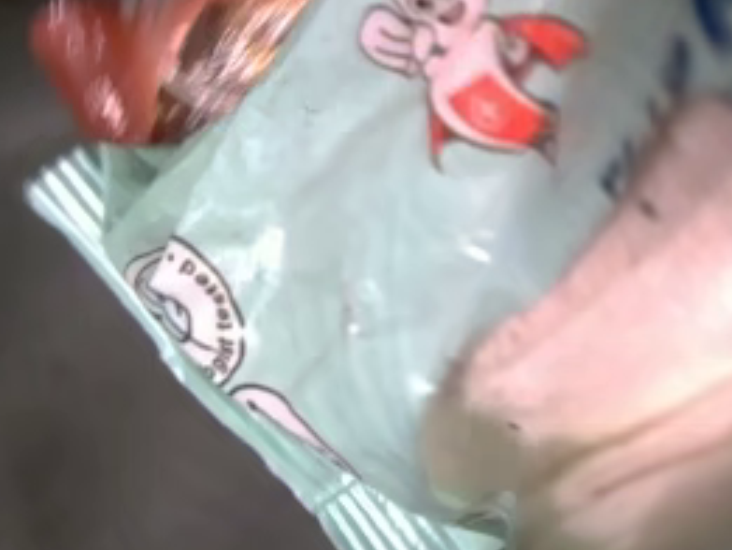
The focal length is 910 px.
Estimate the camera's range to the spot at pixel (43, 489). 0.168 m
Looking at this photo, what's the depth of the spot at pixel (124, 46)? 0.147 m
how about the spot at pixel (63, 422), is it farther than 0.36 m from the camera no
Depth of the spot at pixel (79, 256) from the viewer? 0.163 m
